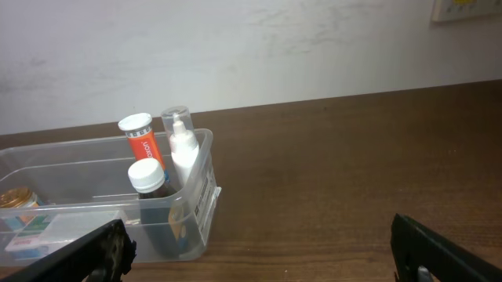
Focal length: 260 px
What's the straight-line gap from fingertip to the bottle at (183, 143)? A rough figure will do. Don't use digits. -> one hundred ninety-seven millimetres
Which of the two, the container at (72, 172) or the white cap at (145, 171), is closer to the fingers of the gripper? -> the white cap
